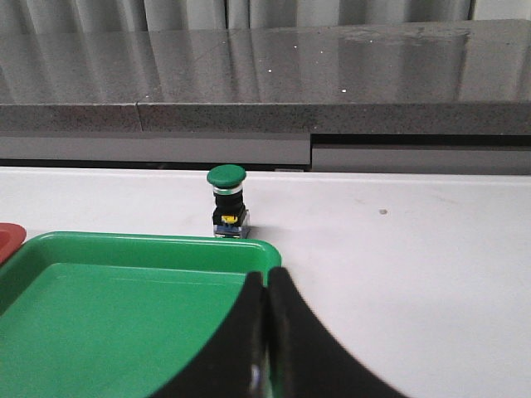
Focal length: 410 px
[request] What is the remaining forward travel for the fingers to reach the green button?
[reply] 10.6 inches
[request] To center the green tray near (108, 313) on the gripper's axis, what sideways and vertical motion is required?
[reply] 5.3 inches left; 5.8 inches down
[request] Which way is the green button, left or right of the gripper jaws?
[reply] left
[request] How deep is the green tray relative to the fingertips, in the gripper's pointing direction?
[reply] 7.4 inches
